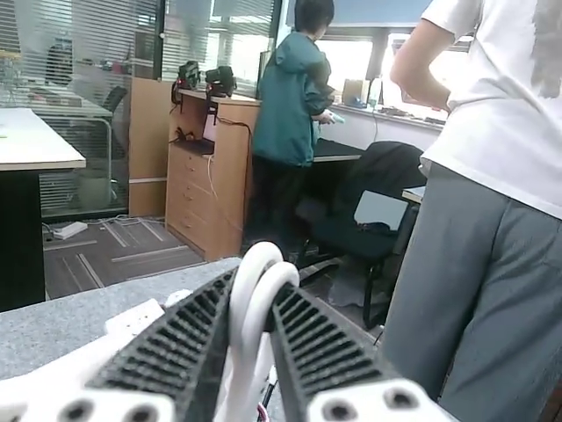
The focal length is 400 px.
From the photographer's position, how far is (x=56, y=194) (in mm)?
2414

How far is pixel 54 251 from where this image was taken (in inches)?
79.20

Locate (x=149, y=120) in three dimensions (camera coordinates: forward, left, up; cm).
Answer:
(244.5, 77.1, 53.2)

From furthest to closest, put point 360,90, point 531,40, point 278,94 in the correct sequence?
point 360,90 > point 278,94 > point 531,40

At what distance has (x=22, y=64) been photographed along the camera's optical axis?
2100mm

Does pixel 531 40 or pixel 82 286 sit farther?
pixel 82 286

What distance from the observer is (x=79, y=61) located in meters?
2.26

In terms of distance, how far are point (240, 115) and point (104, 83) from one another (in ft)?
3.30

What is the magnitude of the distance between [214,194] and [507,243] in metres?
1.52

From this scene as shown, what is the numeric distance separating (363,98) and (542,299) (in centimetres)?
194.4

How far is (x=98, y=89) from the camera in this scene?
93.26 inches

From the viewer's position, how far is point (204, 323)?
10.3cm

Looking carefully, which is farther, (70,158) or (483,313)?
(70,158)

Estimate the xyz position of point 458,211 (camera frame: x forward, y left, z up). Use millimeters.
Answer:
(710, -327, -7)

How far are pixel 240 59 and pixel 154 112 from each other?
32.18 inches

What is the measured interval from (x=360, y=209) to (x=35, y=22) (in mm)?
1932

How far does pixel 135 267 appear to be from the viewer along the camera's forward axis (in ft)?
6.47

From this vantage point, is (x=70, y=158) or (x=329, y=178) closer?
(x=70, y=158)

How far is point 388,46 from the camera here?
2.36 meters

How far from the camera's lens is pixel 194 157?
2.15 metres

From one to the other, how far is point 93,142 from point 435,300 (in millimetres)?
2272

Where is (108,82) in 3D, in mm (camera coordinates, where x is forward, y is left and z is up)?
(2389, 999, 750)

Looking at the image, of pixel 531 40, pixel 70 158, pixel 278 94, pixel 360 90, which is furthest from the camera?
pixel 360 90
